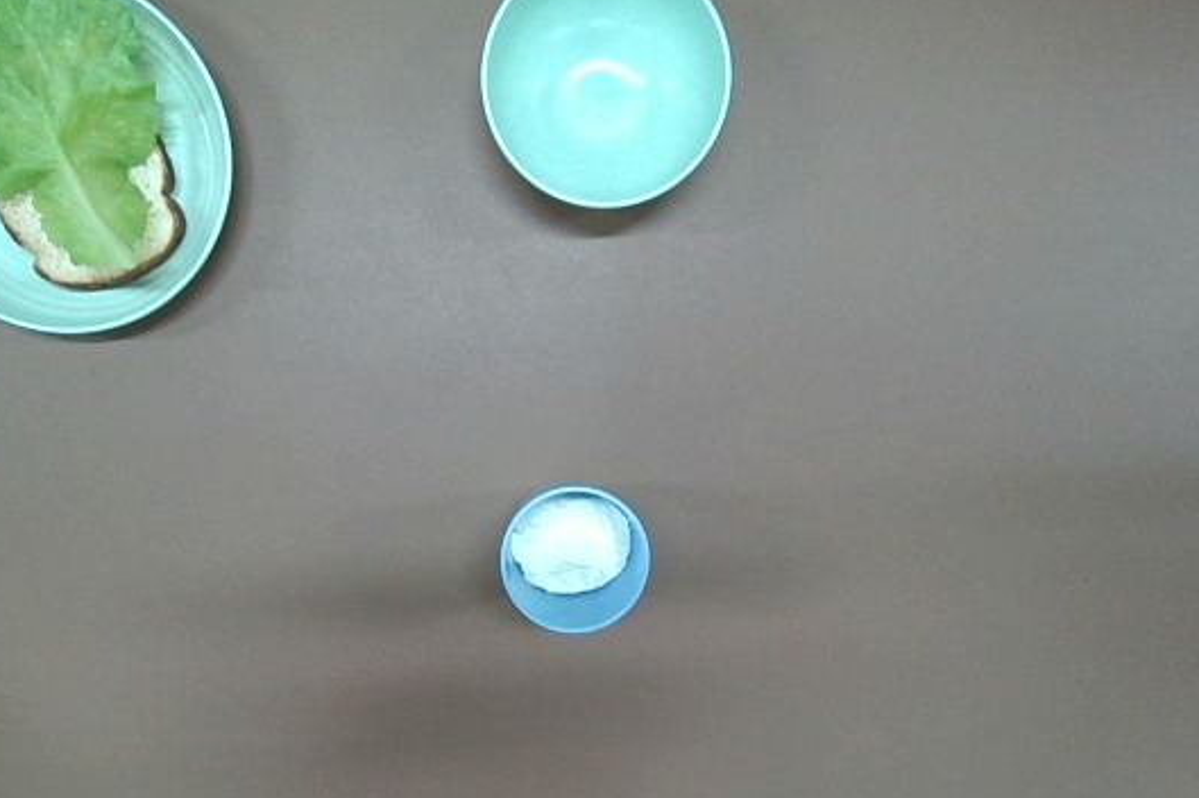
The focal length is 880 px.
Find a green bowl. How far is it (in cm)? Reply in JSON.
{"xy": [606, 64], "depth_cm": 50.7}
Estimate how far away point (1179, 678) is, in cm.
59.2
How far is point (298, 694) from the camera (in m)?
0.580
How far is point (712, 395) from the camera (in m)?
0.554
